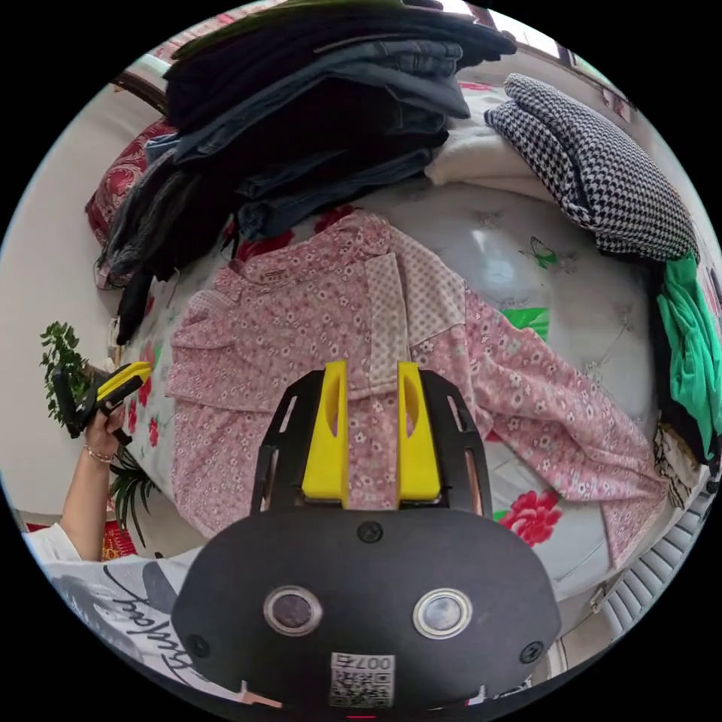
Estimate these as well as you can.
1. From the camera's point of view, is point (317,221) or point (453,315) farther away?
point (317,221)
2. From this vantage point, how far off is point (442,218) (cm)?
26.4
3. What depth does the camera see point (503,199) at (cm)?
23.7
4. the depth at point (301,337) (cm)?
29.4
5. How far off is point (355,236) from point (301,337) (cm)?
16.7
